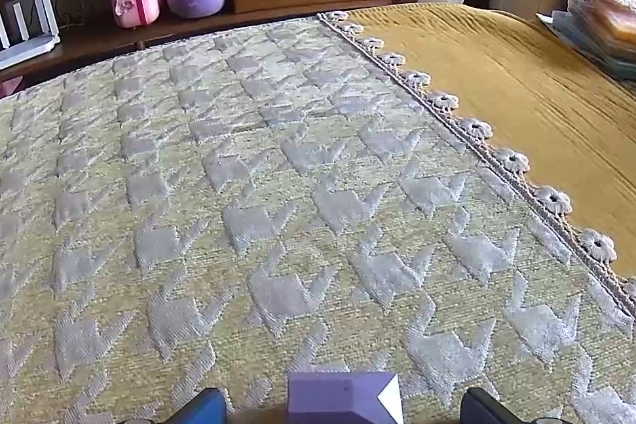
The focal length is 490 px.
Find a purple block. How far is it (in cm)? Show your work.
Position in the image: (343, 405)
Opposite edges: (285, 405), (402, 405)
Size in the image = 402 − 285 = 117 px
Real size ≈ 3.7 cm
Depth = focal length × real size / size in the image = 490 × 3.7 / 117 = 15.5 cm
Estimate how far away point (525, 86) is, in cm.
32.4
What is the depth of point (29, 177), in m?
0.252
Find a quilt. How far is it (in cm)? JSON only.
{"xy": [218, 210], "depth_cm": 23.0}
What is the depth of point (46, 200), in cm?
23.7
